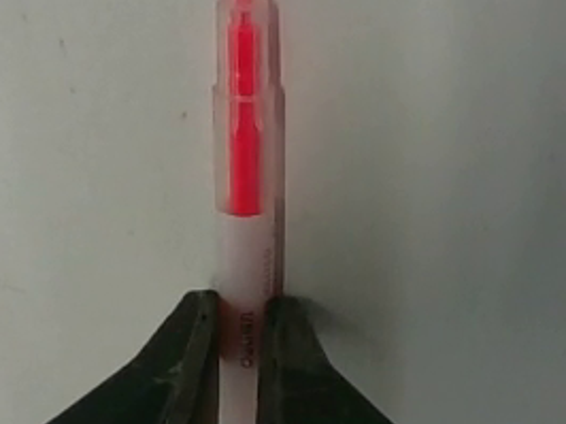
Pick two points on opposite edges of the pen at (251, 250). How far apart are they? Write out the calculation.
True size: about 1.0 cm
Opposite edges: (220, 250), (279, 250)
Size in pixels = 279 - 220 = 59 px
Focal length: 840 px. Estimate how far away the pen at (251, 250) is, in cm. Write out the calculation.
Depth = focal length * true size / size in pixels = 840 * 1.0 / 59 = 14.2 cm
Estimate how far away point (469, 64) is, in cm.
12.2
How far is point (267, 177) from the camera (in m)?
0.138
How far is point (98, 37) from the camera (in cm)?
13.9
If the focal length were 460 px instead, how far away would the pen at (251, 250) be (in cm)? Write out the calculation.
Depth = focal length * true size / size in pixels = 460 * 1.0 / 59 = 7.8 cm
